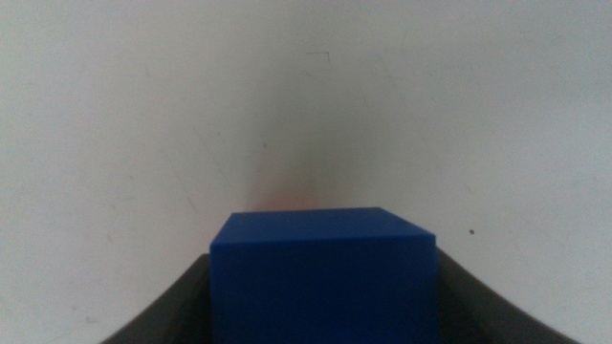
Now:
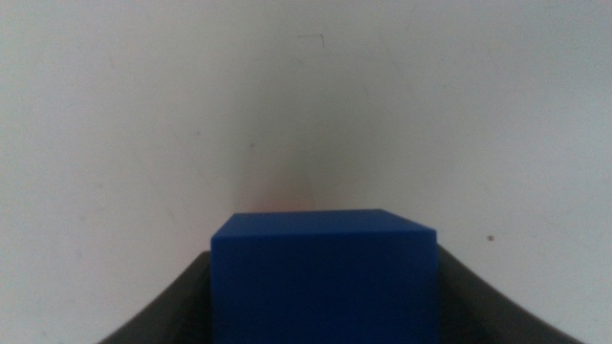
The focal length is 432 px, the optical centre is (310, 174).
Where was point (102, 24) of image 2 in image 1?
[138, 38]
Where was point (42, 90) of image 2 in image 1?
[83, 93]
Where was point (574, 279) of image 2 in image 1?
[546, 270]
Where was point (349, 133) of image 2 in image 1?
[350, 137]
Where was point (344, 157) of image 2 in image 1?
[345, 158]
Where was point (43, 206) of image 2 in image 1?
[80, 195]
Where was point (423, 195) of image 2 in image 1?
[413, 193]
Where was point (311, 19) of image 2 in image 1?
[318, 38]
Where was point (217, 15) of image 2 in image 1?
[238, 33]
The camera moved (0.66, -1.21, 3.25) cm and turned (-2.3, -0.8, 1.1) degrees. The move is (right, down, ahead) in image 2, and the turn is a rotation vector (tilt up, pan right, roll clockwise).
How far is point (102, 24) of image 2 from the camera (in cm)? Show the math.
Match in image 1: (138, 38)
Lens distortion: small
Without the rotation = (138, 38) rotated by (2.3, 0.8, -1.1) degrees = (140, 23)
Parallax in x = 140 - 102 = 38 px
Pixels from centre = 140 - 310 = -170 px
Depth = (focal length * move right - pixels from centre * move ahead) / parallax = (432 * 0.66 - (-170) * 3.25) / 38 = (285.12 - (-552.5)) / 38 = 837.62 / 38 = 22.0 cm
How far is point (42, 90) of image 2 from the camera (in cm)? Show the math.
Match in image 1: (83, 93)
Lens distortion: small
Without the rotation = (83, 93) rotated by (2.3, 0.8, -1.1) degrees = (87, 80)
Parallax in x = 87 - 42 = 45 px
Pixels from centre = 87 - 310 = -223 px
Depth = (focal length * move right - pixels from centre * move ahead) / parallax = (432 * 0.66 - (-223) * 3.25) / 45 = (285.12 - (-724.75)) / 45 = 1009.87 / 45 = 22.4 cm
